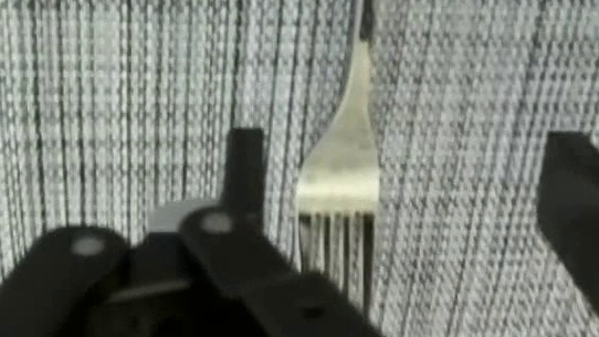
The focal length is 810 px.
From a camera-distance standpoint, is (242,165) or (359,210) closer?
(242,165)

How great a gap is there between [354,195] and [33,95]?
0.282 ft

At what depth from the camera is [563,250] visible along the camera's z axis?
0.160 m

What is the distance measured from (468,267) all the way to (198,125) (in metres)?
0.092

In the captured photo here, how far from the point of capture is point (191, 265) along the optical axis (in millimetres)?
118

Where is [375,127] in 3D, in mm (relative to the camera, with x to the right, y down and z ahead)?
(19, -11, 211)

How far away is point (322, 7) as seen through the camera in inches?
7.50

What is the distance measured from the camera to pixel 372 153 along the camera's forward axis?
8.37 inches

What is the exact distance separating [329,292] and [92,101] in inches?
4.34

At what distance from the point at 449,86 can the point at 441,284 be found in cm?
6.4

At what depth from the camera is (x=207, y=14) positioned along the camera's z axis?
0.609ft

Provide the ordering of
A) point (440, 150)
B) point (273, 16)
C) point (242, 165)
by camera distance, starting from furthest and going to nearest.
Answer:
1. point (440, 150)
2. point (273, 16)
3. point (242, 165)

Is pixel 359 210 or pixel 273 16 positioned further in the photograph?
pixel 359 210

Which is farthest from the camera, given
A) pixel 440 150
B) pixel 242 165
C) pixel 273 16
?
pixel 440 150

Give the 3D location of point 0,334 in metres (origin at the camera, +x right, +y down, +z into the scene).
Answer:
(-0.036, 0.020, 0.097)

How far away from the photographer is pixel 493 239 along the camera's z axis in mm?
236

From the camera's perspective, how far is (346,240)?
225 mm

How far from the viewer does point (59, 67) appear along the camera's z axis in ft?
0.610

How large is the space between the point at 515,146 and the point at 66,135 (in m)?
0.117

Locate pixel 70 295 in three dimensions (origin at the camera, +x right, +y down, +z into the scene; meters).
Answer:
(-0.029, 0.016, 0.104)

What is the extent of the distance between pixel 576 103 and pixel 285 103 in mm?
78

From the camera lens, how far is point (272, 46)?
19.3 cm

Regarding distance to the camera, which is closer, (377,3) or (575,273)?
(575,273)
